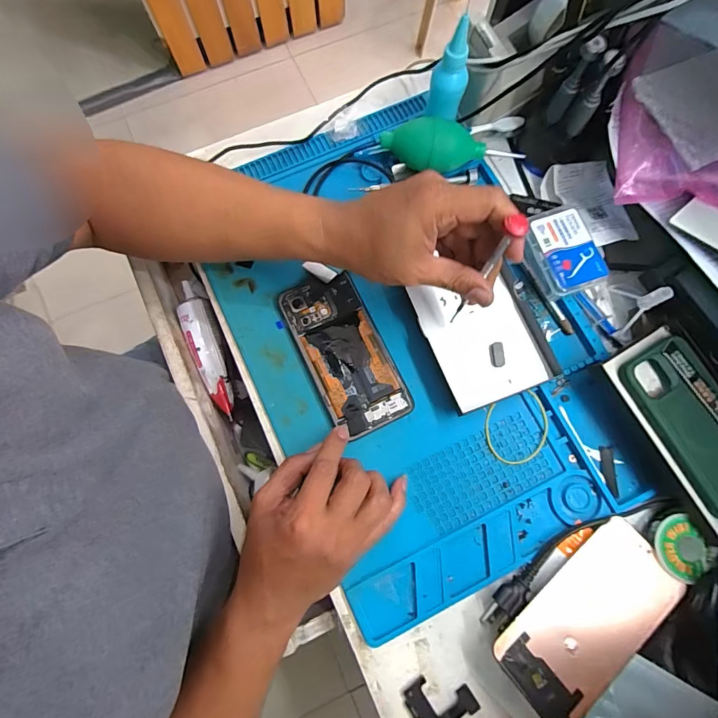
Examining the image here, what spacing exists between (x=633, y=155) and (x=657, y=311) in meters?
0.141

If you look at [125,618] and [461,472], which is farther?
[461,472]

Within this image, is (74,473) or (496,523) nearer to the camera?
(74,473)

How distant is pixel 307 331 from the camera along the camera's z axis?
0.393m

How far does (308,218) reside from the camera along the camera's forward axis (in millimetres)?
314

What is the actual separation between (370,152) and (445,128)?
8.3 centimetres

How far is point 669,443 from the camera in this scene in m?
0.341

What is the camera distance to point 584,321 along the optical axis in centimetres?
39.3

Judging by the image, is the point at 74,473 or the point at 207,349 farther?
the point at 207,349

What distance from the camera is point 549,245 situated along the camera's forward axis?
379 mm

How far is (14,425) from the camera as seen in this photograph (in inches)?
9.17

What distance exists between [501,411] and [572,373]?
0.079m

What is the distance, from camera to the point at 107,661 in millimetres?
232

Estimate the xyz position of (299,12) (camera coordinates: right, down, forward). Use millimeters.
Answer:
(-207, -1202, 1389)

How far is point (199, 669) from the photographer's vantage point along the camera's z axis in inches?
12.68

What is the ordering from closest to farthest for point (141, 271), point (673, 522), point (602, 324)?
point (673, 522) < point (602, 324) < point (141, 271)

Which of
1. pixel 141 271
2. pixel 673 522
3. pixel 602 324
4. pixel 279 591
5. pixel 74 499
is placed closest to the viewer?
pixel 74 499

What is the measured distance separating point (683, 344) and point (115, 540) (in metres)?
0.478

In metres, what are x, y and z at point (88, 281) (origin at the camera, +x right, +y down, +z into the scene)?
(-0.809, -0.233, 1.200)

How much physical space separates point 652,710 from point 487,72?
54.7cm

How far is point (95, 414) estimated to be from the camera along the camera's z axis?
0.946ft

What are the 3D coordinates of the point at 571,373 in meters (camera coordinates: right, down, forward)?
(0.205, 0.014, 0.386)

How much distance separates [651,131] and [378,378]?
315 millimetres
